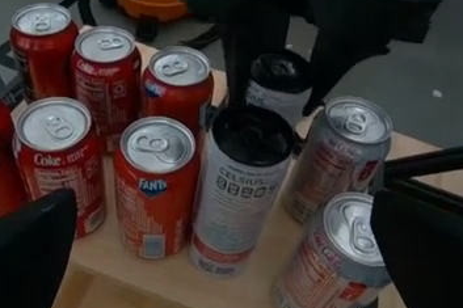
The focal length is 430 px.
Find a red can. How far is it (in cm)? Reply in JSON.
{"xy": [58, 144], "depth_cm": 30.2}
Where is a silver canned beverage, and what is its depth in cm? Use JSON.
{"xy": [335, 278], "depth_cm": 27.6}
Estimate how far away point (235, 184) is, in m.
0.27
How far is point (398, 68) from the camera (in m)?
2.24
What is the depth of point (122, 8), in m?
2.27
